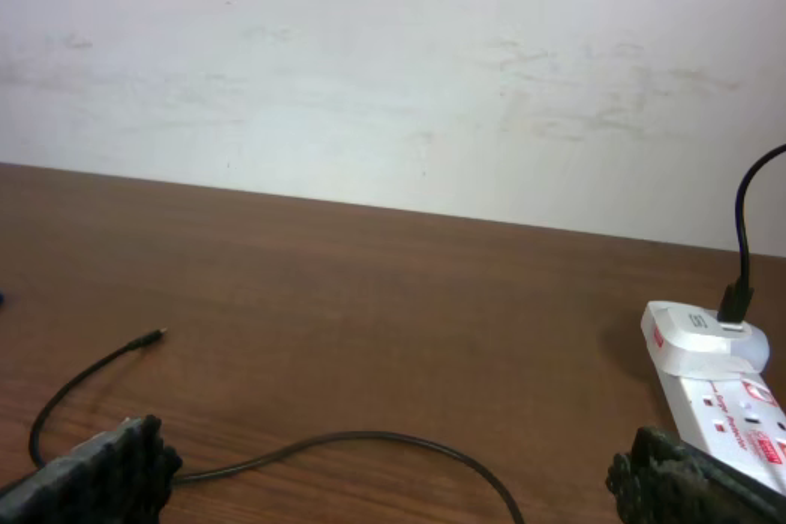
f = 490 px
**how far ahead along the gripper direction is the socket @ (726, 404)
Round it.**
18 cm

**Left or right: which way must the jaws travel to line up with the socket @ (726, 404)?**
right

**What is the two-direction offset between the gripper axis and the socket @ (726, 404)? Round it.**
right 21 cm and down 14 cm

